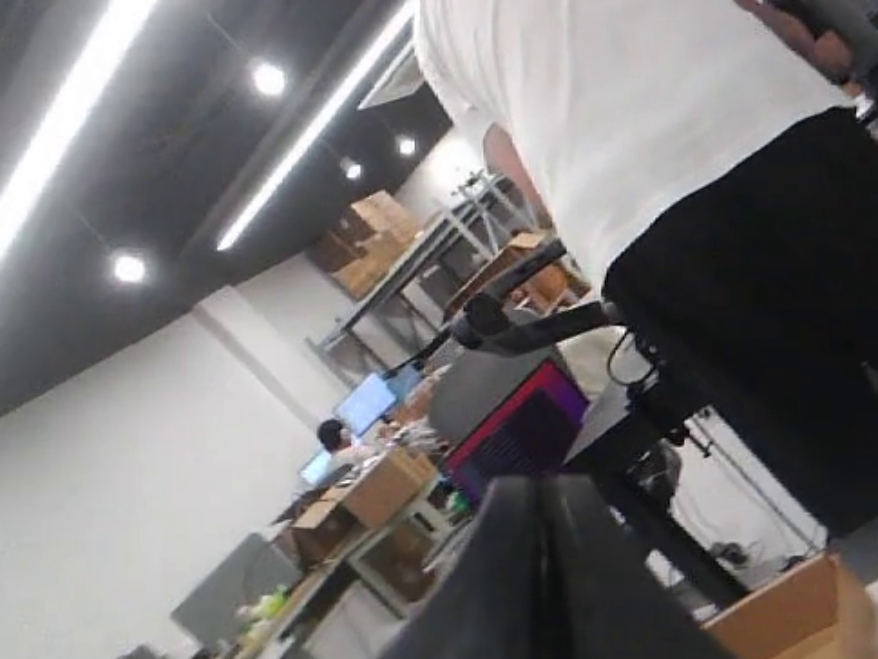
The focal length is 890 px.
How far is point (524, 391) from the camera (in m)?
2.426
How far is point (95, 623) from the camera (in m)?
4.607
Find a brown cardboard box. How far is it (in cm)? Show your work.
Location: (395, 482)
Edges: (352, 512), (417, 455)
Size in pixels = √((417 − 352)² + (512 − 455)²) = 86 px
True size ≈ 35.5 cm
Distance from the camera = focal length × true size ÷ size in pixels = 890 × 35.5 ÷ 86 = 367.4 cm
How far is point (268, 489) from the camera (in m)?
5.493
